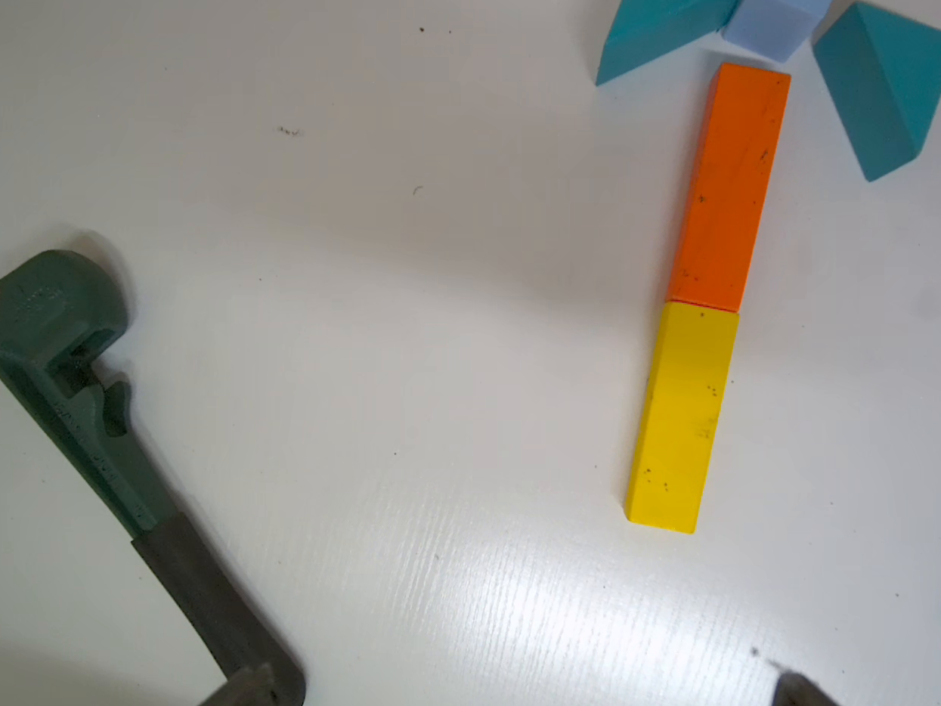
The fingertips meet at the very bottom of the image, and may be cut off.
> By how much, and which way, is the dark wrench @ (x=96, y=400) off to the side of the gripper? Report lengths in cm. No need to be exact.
left 18 cm
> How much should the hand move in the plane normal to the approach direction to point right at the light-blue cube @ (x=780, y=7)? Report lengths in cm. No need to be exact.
right 10 cm; up 13 cm
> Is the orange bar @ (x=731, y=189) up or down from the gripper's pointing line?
up
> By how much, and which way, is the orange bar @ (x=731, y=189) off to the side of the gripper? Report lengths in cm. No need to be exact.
right 9 cm
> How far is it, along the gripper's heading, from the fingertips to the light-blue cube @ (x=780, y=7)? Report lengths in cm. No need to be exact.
17 cm
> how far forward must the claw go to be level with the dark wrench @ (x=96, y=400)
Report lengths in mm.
135 mm
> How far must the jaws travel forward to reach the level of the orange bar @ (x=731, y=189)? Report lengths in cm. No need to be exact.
16 cm
